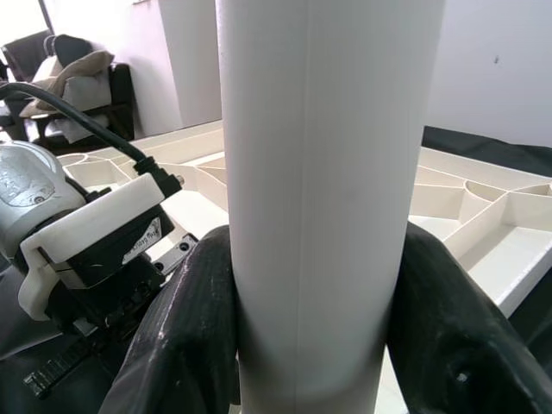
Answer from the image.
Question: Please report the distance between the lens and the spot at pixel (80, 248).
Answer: 0.130 metres.

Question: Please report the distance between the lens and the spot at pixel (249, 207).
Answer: 0.060 metres.

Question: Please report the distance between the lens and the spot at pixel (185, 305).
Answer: 0.061 metres.

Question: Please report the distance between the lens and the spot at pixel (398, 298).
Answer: 0.068 metres.

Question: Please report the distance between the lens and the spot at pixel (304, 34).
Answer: 0.051 metres.

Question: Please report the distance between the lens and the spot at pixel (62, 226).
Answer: 0.128 metres.

